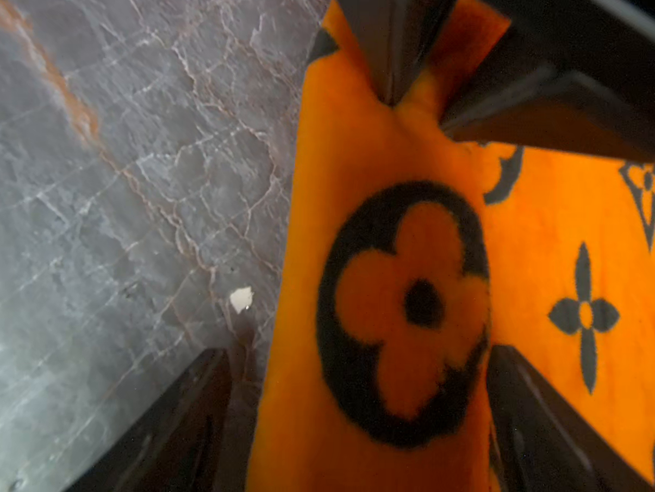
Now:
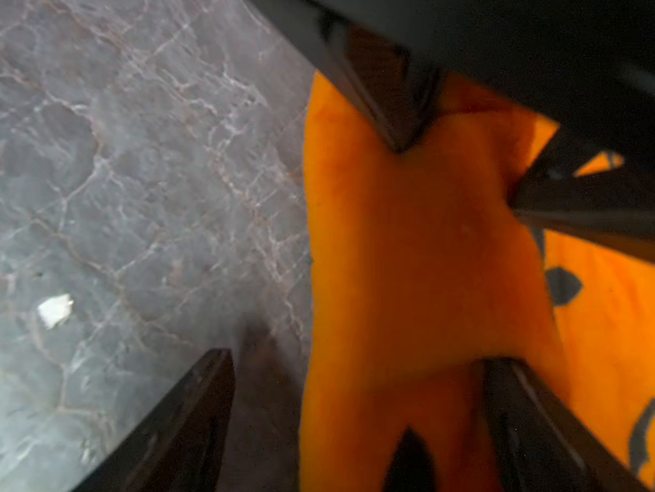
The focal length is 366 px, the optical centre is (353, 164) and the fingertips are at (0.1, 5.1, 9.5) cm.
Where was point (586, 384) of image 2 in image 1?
[621, 402]
